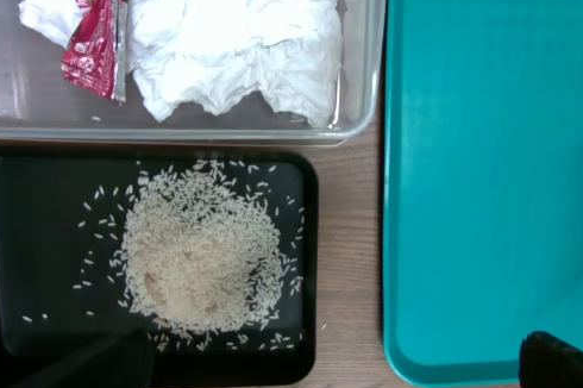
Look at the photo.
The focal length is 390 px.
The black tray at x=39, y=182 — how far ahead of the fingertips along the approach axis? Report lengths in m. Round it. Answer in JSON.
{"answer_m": 0.21}
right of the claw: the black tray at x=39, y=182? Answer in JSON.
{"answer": false}
